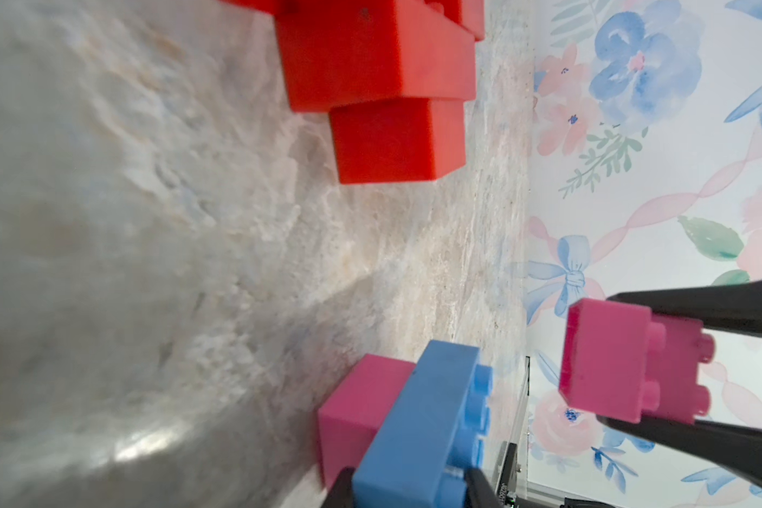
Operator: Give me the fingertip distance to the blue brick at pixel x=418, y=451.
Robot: Around 16 mm
